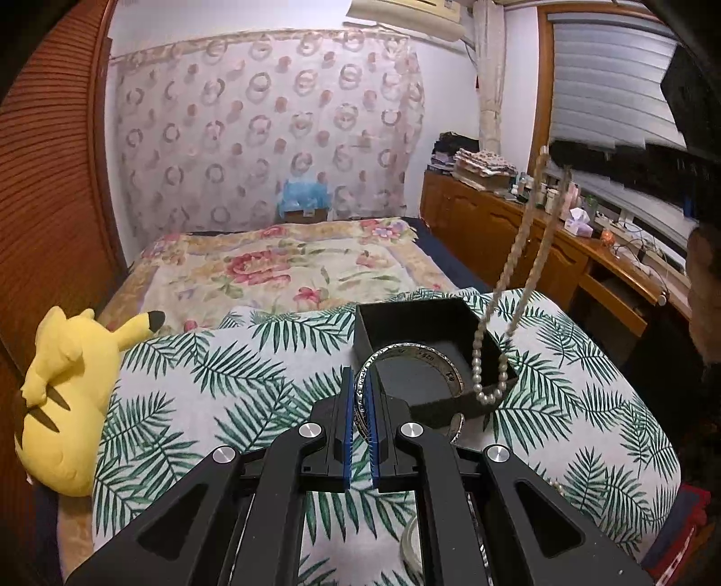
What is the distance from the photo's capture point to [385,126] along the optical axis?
5.713 feet

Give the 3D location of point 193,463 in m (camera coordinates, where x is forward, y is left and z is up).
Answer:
(0.183, 0.147, -0.137)

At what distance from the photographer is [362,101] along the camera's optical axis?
1.598 meters

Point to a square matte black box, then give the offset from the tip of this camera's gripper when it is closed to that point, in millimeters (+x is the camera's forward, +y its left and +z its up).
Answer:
(418, 325), offset (185, -68, 14)

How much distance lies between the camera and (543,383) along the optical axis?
11.10 inches

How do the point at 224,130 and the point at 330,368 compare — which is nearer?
the point at 330,368

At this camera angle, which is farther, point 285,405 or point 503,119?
point 503,119

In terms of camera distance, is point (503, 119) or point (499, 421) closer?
point (499, 421)

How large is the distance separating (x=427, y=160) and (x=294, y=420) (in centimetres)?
230.8

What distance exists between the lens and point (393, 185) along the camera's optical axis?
2025 mm

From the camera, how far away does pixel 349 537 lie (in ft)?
0.505

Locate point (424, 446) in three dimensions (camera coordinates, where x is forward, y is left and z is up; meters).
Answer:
(0.071, -0.019, -0.040)

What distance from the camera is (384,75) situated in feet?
4.918

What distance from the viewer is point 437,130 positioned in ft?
6.108

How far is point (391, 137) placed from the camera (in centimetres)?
179.9

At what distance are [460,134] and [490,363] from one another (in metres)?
2.276

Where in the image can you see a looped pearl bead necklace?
[509, 288]

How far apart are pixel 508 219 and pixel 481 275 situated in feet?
1.422

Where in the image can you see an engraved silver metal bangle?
(408, 360)

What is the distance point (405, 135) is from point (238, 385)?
84.39 inches
